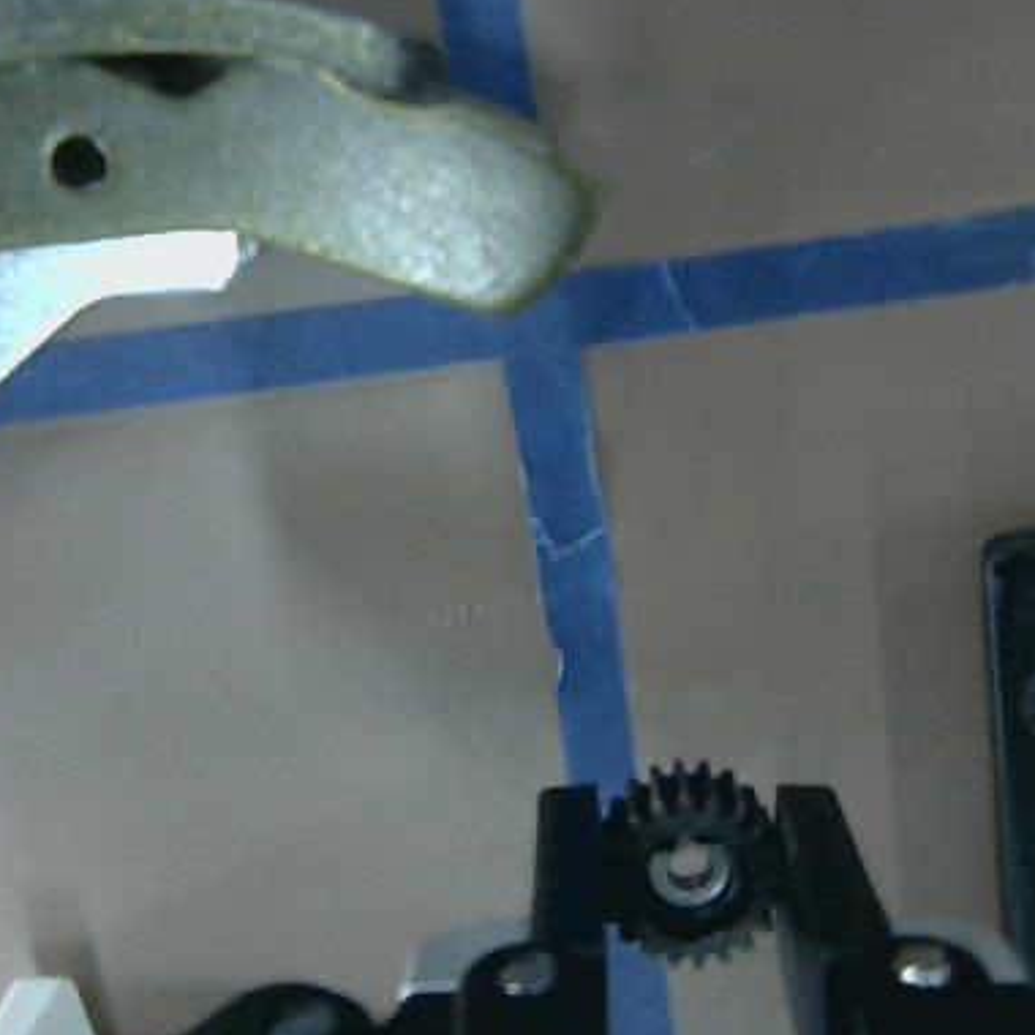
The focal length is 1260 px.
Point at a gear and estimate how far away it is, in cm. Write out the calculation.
Location: (693, 832)
Edges: (687, 768), (701, 961)
Apparent size = √((701 - 687)² + (961 - 768)²) = 194 px
Actual size ≈ 2.2 cm
Depth = focal length × actual size / apparent size = 1260 × 2.2 / 194 = 14.3 cm
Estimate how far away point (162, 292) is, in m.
0.162
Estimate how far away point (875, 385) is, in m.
0.167
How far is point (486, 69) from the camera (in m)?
0.156
